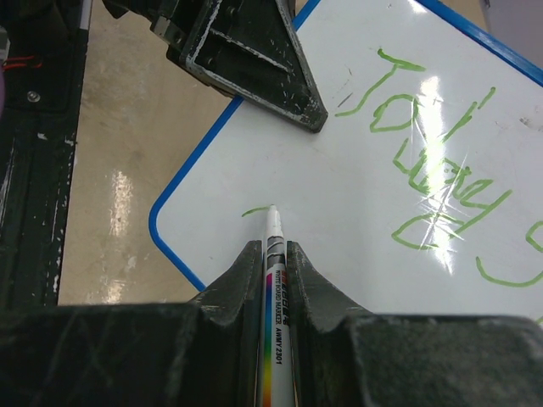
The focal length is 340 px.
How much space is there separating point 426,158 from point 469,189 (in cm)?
2.7

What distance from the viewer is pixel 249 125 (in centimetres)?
19.8

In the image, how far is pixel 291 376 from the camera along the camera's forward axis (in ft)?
0.301

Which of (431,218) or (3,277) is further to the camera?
(3,277)

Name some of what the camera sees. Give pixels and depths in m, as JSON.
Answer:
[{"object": "short green stroke", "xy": [256, 209], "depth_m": 0.199}, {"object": "board", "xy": [356, 170], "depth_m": 0.183}, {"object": "white marker", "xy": [276, 281], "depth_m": 0.117}]

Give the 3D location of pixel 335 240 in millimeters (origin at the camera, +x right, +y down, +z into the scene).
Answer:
(32, 18, 187)

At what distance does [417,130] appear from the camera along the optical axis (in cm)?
17.4

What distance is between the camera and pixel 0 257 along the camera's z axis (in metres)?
0.352

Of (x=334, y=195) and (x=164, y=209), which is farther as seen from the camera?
(x=164, y=209)

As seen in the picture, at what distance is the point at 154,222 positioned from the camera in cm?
21.6

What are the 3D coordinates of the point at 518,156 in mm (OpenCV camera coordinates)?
(119, -26, 163)

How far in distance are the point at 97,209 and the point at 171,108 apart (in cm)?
16.3

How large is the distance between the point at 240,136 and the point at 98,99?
32.7 centimetres

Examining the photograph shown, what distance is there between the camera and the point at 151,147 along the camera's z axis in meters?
0.429

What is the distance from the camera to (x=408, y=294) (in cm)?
17.6

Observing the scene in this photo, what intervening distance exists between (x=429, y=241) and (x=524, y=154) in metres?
0.062

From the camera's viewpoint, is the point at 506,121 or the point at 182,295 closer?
the point at 506,121

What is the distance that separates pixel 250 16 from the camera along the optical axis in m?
0.175
